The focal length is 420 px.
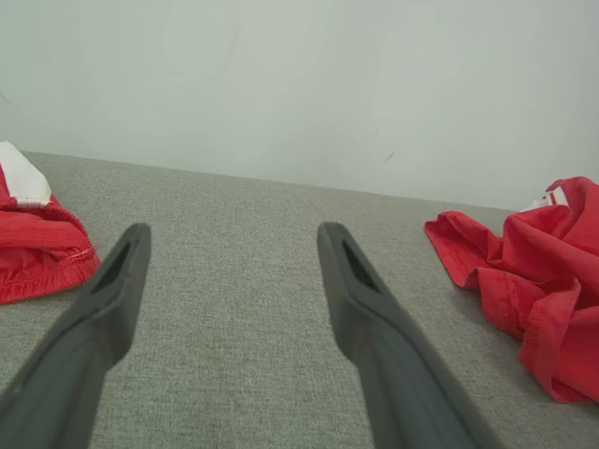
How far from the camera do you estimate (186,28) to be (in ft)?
1.634

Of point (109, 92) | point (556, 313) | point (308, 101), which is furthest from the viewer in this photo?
point (308, 101)

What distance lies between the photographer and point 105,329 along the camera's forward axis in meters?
0.076

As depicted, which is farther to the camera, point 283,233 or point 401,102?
point 401,102

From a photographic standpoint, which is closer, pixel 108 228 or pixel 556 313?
pixel 556 313

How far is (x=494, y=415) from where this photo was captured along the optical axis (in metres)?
0.243

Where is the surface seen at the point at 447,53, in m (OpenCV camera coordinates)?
(0.194, -0.229, 0.584)

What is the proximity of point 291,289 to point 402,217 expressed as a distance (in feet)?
0.617

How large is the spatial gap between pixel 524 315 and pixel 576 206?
0.161 metres

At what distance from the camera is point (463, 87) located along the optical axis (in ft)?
2.009

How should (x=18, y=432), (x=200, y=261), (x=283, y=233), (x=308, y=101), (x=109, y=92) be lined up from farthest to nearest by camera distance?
(x=308, y=101)
(x=109, y=92)
(x=283, y=233)
(x=200, y=261)
(x=18, y=432)

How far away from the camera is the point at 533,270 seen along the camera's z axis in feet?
1.108

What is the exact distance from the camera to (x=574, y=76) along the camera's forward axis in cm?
63.7

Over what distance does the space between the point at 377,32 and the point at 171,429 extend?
52.3 centimetres

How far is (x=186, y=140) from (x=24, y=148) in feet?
0.738

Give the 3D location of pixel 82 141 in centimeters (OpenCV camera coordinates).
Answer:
(-29.8, -11.3, 53.5)

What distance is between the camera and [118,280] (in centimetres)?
8.3

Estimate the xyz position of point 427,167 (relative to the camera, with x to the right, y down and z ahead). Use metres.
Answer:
(0.185, -0.085, 0.661)

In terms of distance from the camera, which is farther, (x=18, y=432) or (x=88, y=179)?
(x=88, y=179)

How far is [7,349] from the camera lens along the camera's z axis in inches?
7.50

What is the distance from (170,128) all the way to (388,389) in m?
0.538

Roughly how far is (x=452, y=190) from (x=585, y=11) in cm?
28.9

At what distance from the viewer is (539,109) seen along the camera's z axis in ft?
2.136
